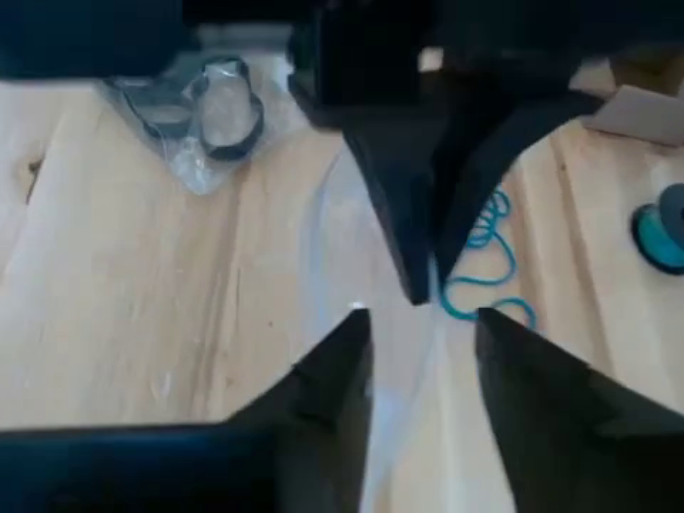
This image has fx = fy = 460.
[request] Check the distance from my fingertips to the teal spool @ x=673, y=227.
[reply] About 13.0 inches.
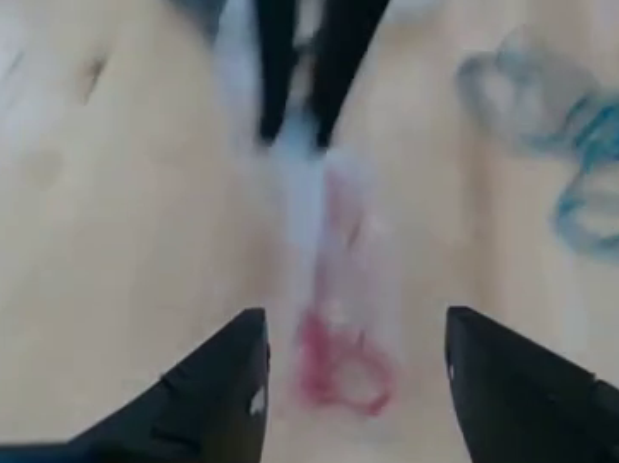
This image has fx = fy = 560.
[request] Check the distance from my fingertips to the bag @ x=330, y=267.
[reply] About 6.5 inches.
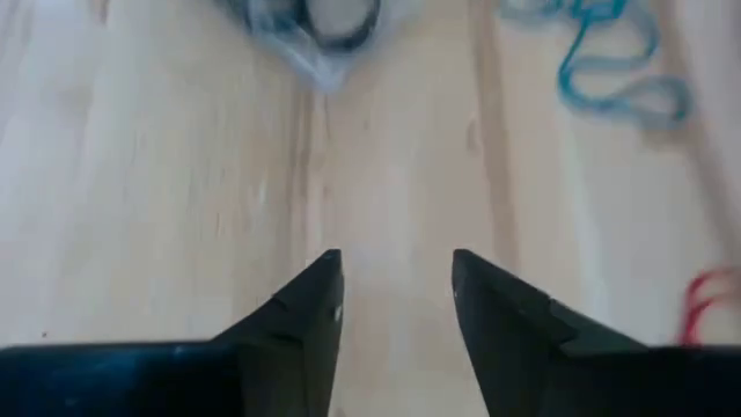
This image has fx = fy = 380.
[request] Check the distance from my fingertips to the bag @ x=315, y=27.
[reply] About 7.0 inches.
